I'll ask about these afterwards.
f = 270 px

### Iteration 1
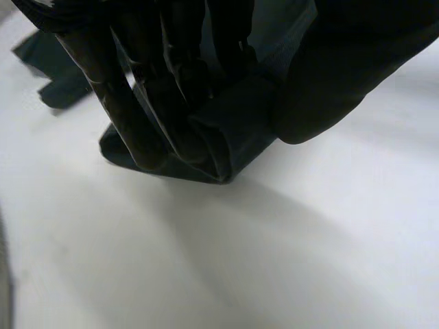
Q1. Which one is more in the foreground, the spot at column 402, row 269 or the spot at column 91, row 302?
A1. spot at column 402, row 269

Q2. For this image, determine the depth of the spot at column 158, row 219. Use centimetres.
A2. 21.1

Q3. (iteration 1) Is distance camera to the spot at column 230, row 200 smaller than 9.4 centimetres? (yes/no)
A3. no

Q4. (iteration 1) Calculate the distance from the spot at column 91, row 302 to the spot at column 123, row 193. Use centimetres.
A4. 8.7


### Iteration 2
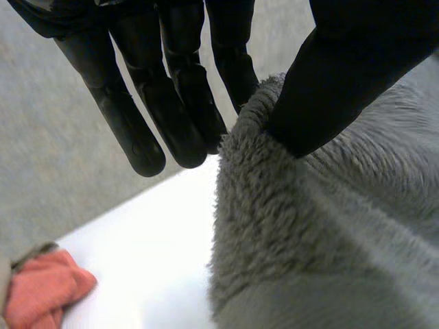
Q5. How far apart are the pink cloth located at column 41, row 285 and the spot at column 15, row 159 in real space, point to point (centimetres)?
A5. 33.3

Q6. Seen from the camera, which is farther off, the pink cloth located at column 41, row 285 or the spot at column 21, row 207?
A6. spot at column 21, row 207

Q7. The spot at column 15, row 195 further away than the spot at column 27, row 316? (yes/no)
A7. yes

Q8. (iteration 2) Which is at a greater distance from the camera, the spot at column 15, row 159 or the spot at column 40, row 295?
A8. spot at column 15, row 159

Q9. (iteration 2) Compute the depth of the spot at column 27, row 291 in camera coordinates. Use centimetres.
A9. 35.5

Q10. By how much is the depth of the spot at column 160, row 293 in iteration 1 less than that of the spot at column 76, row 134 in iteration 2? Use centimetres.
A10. 43.1

